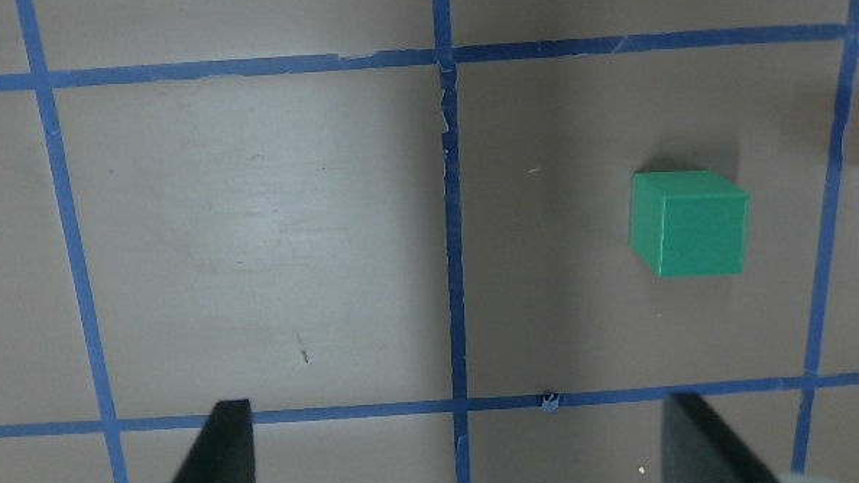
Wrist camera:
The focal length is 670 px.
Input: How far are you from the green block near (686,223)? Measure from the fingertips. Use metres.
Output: 0.259
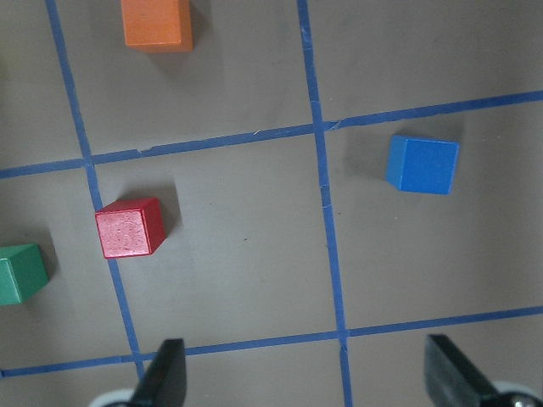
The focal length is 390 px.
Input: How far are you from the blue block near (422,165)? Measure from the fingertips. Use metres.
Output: 0.257
